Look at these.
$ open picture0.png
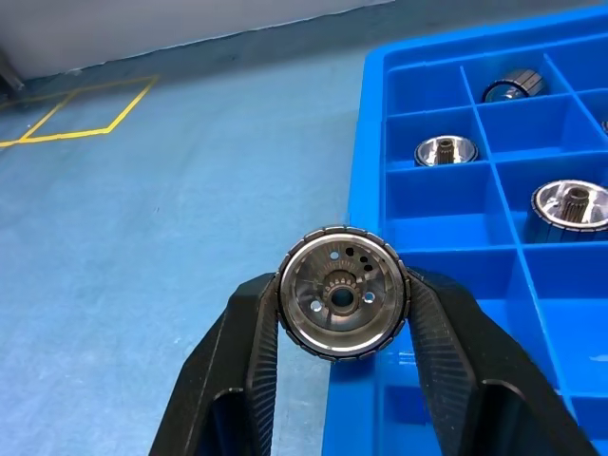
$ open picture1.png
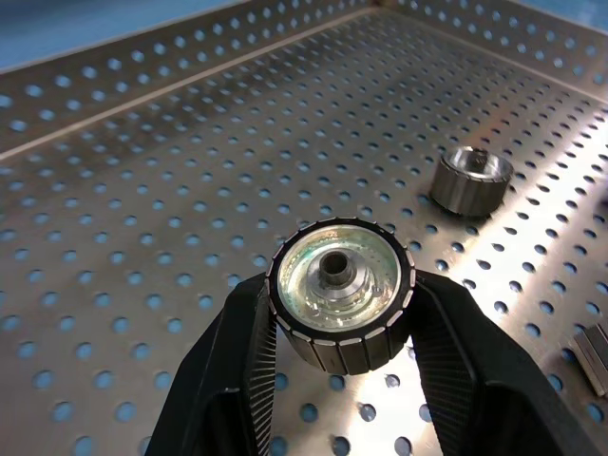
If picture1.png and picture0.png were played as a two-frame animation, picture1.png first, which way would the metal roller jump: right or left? left
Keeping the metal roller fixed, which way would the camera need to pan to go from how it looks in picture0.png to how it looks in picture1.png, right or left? left
